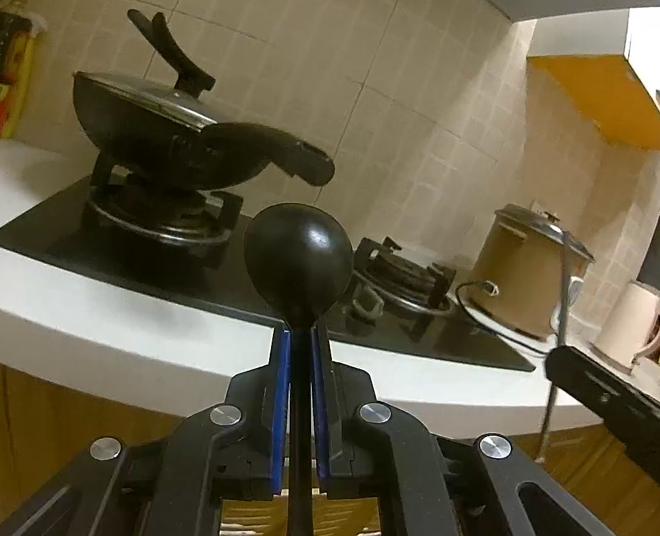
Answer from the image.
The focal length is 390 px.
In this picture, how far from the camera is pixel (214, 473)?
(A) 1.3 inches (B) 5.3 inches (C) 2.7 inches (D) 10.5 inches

C

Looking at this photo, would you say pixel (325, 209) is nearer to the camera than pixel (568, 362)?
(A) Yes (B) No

B

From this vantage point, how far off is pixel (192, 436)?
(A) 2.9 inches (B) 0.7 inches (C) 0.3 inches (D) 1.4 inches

A

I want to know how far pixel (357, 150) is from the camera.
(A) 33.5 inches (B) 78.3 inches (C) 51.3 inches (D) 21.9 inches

A

